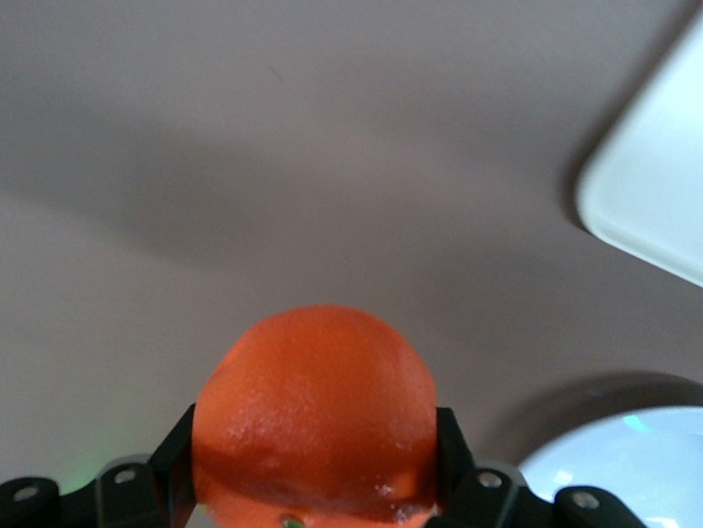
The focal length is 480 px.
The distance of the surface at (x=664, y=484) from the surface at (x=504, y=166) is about 11.9 inches.
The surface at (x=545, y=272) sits 12.0 inches from the camera.
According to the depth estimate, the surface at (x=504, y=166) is 10.6 inches from the camera.
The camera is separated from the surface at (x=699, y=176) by 10.4 inches.
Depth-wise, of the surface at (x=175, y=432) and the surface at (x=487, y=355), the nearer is the surface at (x=175, y=432).
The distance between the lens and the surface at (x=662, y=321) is 12.6 inches.
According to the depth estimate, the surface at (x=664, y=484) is 15.0 inches from the camera.
